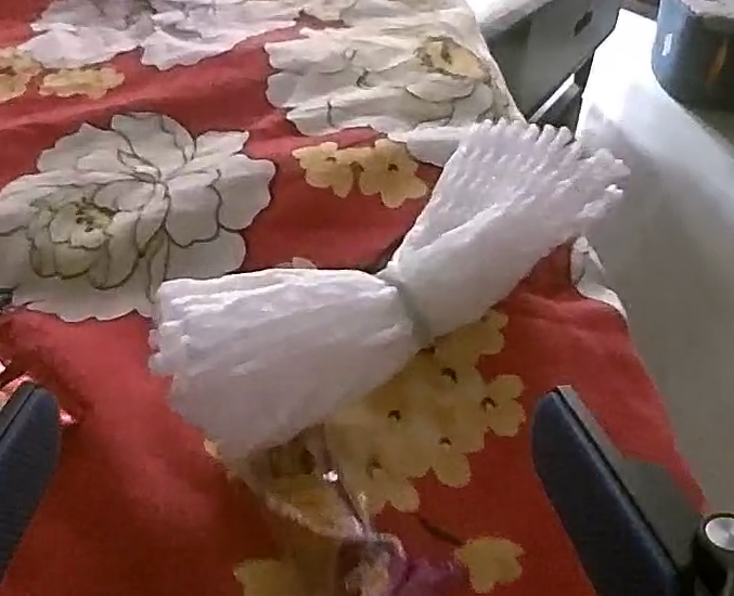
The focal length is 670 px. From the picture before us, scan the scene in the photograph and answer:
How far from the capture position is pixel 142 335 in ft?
0.66

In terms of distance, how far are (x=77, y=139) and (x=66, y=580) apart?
18.5 centimetres

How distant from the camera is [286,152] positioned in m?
0.24

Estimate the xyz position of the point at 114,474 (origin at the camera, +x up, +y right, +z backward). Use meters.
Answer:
(-0.047, -0.064, -0.159)

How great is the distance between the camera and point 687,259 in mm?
1097

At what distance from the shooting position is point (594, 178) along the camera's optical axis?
0.611ft

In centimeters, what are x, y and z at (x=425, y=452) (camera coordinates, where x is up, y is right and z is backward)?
(-4.2, 1.6, -17.6)

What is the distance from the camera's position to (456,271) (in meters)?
0.18

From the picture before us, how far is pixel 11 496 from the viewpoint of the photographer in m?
0.09

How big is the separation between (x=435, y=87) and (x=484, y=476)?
0.18 meters

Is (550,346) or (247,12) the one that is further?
(247,12)

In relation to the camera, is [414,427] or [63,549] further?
[414,427]

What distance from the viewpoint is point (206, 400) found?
0.494 feet

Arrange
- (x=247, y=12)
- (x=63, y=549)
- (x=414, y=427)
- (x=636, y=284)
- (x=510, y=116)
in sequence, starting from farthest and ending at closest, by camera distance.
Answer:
(x=636, y=284)
(x=247, y=12)
(x=510, y=116)
(x=414, y=427)
(x=63, y=549)

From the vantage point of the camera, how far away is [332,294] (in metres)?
0.17

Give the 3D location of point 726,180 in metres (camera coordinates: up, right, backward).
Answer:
(0.226, 0.775, -1.258)

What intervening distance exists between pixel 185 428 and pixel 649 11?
2145mm

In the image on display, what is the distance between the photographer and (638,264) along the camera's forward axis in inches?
42.58

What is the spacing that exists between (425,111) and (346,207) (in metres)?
0.07

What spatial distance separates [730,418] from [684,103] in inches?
35.53

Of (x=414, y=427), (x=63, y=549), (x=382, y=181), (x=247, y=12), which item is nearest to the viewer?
(x=63, y=549)

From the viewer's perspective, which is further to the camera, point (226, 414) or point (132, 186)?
point (132, 186)

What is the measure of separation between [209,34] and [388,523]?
0.27 m
